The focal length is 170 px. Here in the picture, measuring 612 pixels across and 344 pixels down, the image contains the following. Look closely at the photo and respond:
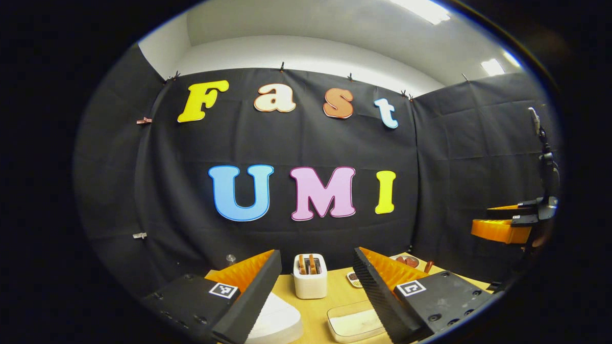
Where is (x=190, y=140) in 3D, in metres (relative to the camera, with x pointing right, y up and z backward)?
(-0.634, 0.201, -0.720)

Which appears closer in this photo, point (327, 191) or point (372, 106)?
point (327, 191)

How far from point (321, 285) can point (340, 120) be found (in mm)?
951

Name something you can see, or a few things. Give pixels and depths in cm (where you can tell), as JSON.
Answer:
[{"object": "white toaster", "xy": [310, 279], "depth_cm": 44.9}, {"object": "worktop", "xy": [337, 301]}]

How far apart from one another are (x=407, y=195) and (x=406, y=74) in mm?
1476

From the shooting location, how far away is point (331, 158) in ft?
2.849

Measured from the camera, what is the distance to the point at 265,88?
2.815 ft

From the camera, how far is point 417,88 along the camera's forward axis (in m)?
1.197

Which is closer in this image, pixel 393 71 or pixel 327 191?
pixel 327 191

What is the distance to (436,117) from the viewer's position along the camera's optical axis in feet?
2.691

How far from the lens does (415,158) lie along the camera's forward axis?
99.2 centimetres

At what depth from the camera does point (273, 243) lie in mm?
748

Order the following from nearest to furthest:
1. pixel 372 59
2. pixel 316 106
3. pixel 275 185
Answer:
1. pixel 275 185
2. pixel 316 106
3. pixel 372 59

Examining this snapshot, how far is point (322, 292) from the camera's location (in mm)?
448

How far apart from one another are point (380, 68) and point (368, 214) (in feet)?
4.874

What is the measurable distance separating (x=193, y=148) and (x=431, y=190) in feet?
4.812

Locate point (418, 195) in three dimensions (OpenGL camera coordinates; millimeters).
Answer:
(799, -184, -949)

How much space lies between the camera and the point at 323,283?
0.456 m
